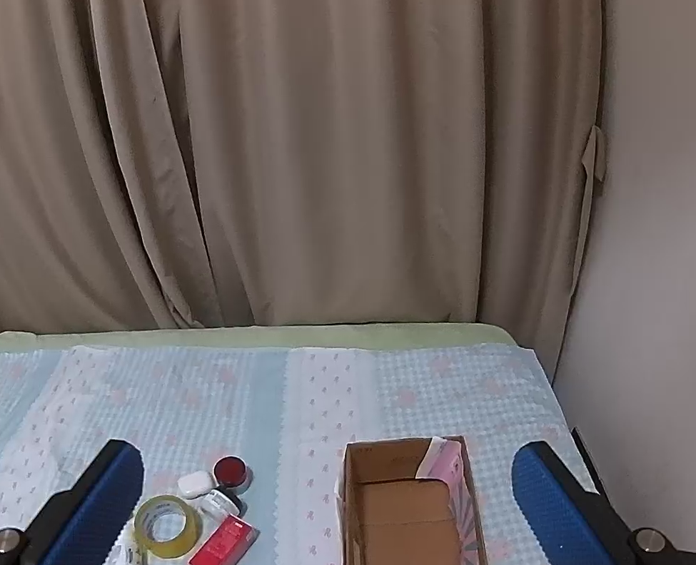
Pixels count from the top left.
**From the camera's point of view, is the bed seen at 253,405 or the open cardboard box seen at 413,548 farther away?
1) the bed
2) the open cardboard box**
1

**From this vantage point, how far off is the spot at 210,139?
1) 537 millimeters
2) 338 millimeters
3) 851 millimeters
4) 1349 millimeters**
3

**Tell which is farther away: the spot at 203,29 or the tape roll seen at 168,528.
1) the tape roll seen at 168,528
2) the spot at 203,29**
2

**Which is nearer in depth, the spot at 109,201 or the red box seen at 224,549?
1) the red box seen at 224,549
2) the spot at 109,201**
1

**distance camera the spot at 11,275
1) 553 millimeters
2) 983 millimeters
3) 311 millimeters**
2

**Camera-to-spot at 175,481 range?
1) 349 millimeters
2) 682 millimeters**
2

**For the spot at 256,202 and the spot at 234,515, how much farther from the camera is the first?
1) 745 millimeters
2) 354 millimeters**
2

